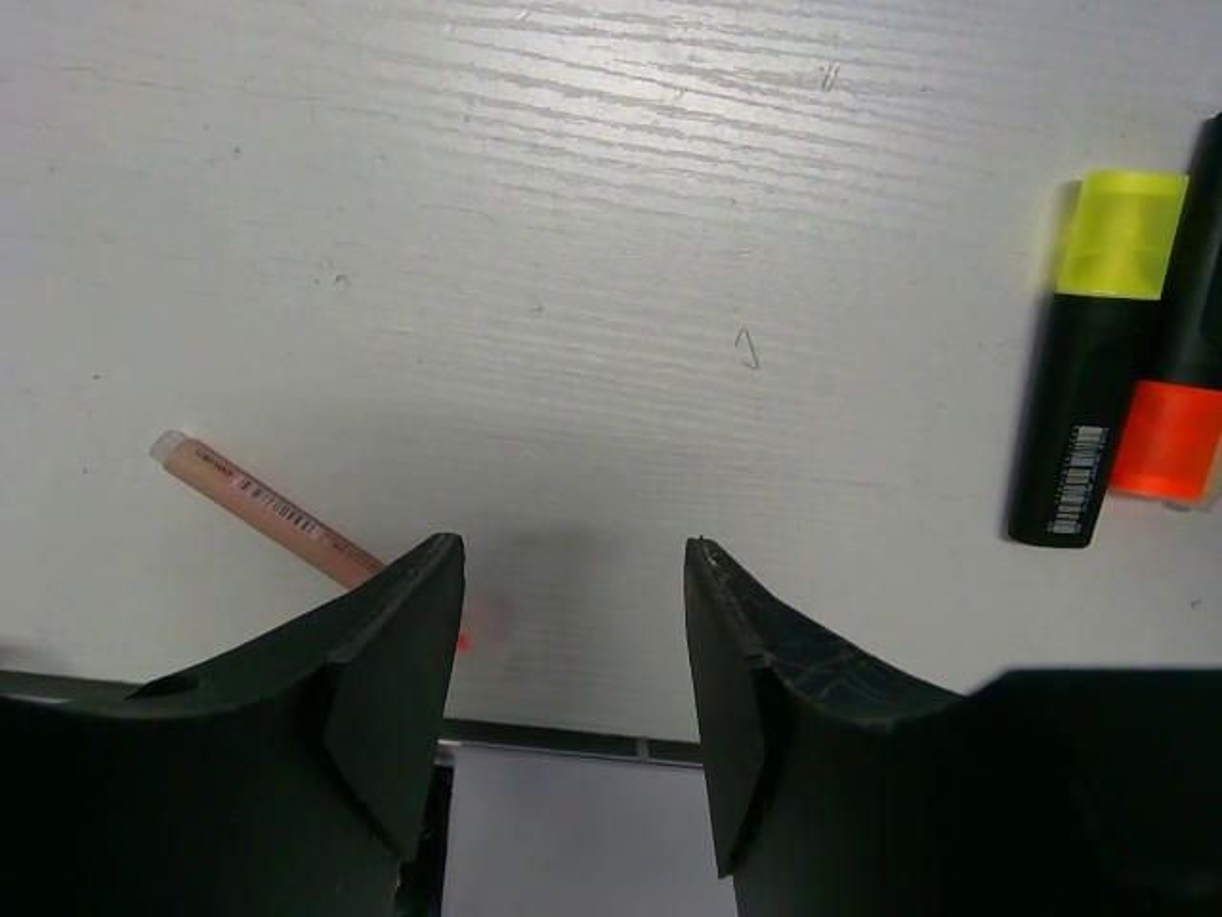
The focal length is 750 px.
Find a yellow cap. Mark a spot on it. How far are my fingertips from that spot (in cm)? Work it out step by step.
Where the fingertips would meet: at (569, 550), depth ≈ 14.9 cm
Yellow cap: at (1127, 214), depth ≈ 19.4 cm
Forward = object depth − fingertip depth = 19.4 − 14.9 = 4.5 cm
Right of the fingertips ≈ 14.5 cm
Down from the fingertips ≈ -8.2 cm
Distance = √(forward² + right² + down²) = √(4.5² + 14.5² + (-8.2)²) = 17.3 cm
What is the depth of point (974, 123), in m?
0.200
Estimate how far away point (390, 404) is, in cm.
21.6
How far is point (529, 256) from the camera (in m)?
0.207
